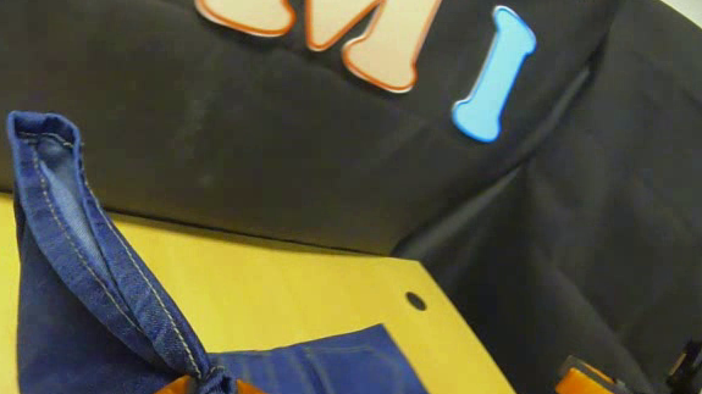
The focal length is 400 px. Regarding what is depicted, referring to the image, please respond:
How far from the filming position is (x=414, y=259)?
969 millimetres

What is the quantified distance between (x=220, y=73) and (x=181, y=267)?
0.939ft

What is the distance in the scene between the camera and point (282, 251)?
643 millimetres

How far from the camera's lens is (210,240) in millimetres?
557

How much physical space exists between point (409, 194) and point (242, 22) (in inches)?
18.91

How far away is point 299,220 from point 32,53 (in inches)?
18.95

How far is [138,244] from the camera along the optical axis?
454 mm

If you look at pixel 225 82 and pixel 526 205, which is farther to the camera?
pixel 526 205

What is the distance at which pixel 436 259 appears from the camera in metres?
1.03

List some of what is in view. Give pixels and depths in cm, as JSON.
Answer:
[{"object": "black cloth wall", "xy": [175, 83], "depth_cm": 37.7}]

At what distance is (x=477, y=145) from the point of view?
750 mm

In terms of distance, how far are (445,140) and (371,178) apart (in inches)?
6.29

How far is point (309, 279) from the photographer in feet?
2.03

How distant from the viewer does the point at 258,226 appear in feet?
1.97

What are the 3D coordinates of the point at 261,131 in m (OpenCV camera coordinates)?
(-0.109, -0.096, 0.479)

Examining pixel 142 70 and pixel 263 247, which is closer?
pixel 142 70

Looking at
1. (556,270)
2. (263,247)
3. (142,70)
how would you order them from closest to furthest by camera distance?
(142,70) → (263,247) → (556,270)

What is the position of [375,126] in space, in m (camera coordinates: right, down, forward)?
(0.040, -0.118, 0.576)
